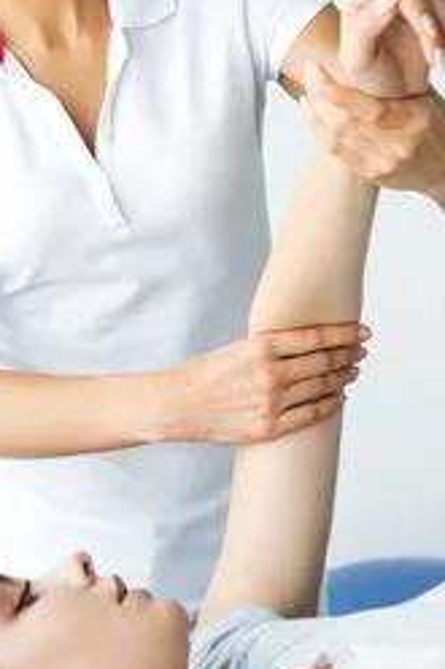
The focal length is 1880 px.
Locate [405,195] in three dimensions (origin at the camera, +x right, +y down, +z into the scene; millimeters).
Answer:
(268, -203, 2739)

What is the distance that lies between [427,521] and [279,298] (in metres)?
1.29

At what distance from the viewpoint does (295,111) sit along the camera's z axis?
270 cm

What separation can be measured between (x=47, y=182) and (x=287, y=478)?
35 cm

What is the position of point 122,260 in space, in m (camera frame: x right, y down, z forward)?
(-0.09, -0.07, 1.74)

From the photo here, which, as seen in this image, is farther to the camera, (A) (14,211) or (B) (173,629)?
(A) (14,211)

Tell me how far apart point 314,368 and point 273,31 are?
1.15ft

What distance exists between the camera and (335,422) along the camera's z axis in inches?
66.0

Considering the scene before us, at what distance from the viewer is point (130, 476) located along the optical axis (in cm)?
185

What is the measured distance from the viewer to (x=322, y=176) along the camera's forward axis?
1691 mm

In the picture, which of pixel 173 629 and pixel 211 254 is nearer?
pixel 173 629

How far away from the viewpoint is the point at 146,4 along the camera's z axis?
1753mm

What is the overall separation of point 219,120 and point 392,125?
26 cm

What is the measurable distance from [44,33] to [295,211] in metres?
0.30

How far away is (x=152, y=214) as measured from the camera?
5.67 feet

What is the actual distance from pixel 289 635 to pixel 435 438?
1.37 m

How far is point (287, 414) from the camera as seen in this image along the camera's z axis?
62.9 inches

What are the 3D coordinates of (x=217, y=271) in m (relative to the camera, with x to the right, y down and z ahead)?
(-0.01, -0.06, 1.79)

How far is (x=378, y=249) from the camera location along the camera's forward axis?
2.76 m

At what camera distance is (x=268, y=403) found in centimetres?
157
